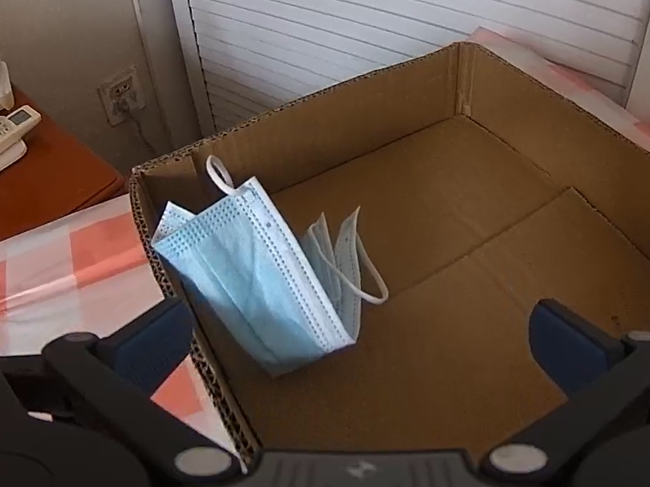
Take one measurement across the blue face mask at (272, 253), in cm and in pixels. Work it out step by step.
Real size ≈ 8.7 cm
Opposite edges: (218, 201), (357, 334)
Apparent size = √((357 − 218)² + (334 − 201)²) = 192 px
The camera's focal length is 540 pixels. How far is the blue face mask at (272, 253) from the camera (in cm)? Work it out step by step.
Distance from the camera = focal length × real size ÷ apparent size = 540 × 8.7 ÷ 192 = 24.5 cm
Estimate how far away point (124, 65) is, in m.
0.888
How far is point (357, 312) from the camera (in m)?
0.234
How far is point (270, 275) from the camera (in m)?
0.236
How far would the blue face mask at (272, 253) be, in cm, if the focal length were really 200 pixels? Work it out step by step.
Distance from the camera = focal length × real size ÷ apparent size = 200 × 8.7 ÷ 192 = 9.1 cm
